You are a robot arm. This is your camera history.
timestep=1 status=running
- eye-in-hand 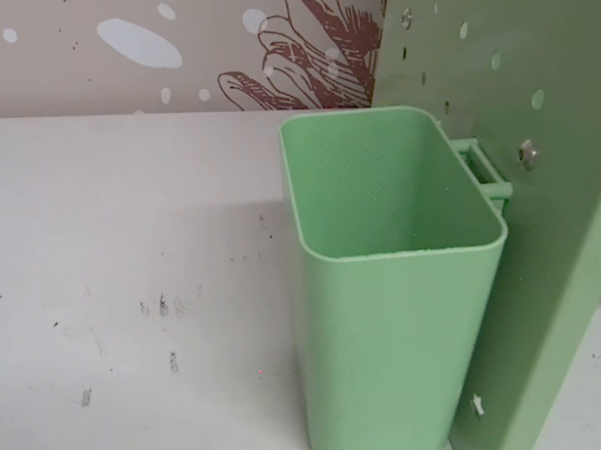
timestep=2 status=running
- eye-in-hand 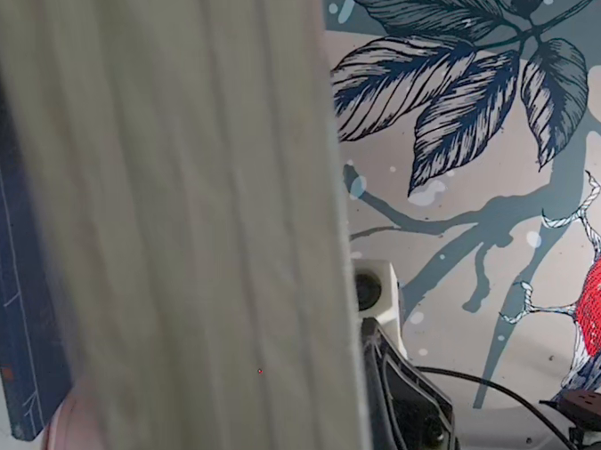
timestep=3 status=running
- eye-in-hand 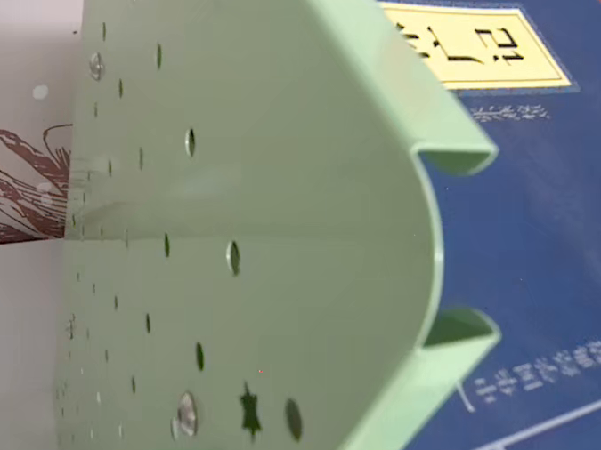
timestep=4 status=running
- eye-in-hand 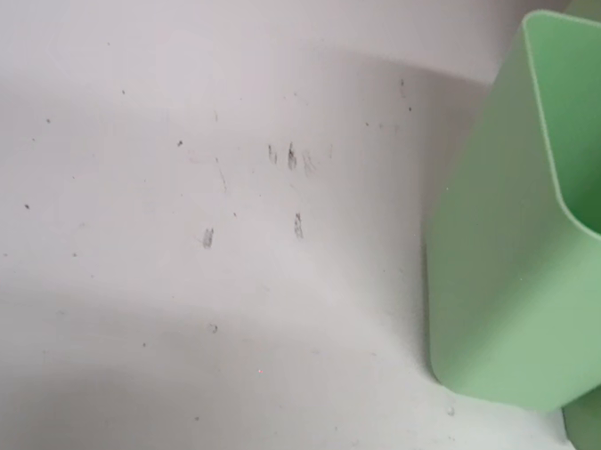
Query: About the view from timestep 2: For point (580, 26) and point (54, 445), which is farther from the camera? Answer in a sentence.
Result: When point (580, 26) and point (54, 445) are compared by camera distance, the farther is point (580, 26).
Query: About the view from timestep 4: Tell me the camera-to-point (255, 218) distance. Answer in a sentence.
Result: The z-distance from the camera to point (255, 218) is 255 mm.
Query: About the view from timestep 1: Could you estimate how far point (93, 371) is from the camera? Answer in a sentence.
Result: The camera is separated from point (93, 371) by 264 mm.
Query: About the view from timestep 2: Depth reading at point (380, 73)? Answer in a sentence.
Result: Point (380, 73) sits 691 mm from the camera.
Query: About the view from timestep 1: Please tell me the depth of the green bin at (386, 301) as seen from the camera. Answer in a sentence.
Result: Relative to the camera, the green bin at (386, 301) sits at a depth of 178 mm.
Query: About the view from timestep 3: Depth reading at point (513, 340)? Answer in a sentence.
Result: Point (513, 340) appears at a camera distance of 130 mm.
